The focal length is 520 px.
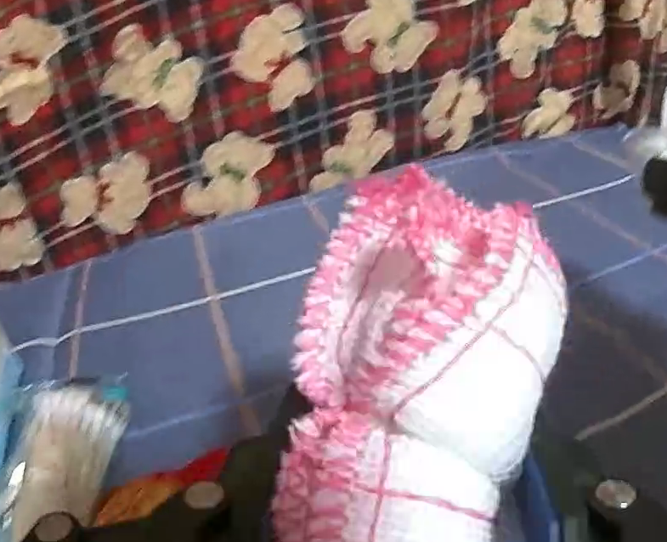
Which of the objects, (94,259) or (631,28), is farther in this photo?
(631,28)

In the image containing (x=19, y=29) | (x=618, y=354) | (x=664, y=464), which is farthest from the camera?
(x=19, y=29)

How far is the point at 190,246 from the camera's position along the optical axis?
1.223 feet

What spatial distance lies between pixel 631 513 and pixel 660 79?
56.2 cm

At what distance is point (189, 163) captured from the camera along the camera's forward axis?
385mm

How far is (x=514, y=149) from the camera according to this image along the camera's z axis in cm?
45.3

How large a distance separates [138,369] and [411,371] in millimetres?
216

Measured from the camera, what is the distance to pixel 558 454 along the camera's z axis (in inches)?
3.36

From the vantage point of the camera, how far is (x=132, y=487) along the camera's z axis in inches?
6.29

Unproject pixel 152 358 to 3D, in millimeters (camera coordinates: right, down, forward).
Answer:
(-101, 47, 272)

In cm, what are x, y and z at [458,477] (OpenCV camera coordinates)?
(2.0, 3.5, 8.1)

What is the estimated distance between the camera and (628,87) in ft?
1.508

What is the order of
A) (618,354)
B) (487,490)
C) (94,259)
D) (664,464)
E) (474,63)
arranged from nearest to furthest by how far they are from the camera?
(487,490)
(664,464)
(618,354)
(94,259)
(474,63)

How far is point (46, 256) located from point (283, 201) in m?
0.201

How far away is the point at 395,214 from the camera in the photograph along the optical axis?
105mm

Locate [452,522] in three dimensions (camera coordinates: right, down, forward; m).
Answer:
(0.018, 0.041, 0.076)

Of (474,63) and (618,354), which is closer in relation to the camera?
(618,354)

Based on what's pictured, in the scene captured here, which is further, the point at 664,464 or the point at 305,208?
the point at 305,208

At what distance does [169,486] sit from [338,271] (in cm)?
9.6

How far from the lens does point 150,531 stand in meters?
0.069

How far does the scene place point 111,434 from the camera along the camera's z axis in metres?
0.212

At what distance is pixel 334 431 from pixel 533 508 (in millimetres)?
38

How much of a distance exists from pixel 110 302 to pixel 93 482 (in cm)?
15.8
